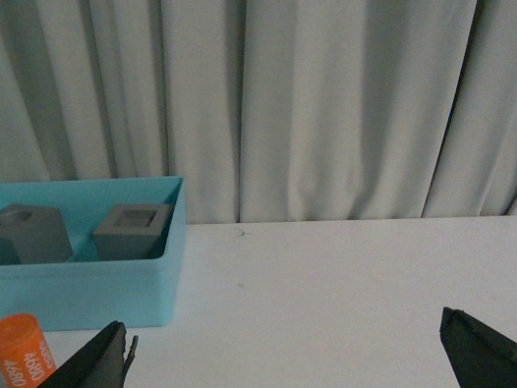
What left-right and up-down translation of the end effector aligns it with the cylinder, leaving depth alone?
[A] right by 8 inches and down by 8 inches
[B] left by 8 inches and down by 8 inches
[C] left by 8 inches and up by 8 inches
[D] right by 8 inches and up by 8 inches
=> [B]
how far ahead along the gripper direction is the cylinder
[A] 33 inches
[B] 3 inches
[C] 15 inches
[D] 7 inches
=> [D]
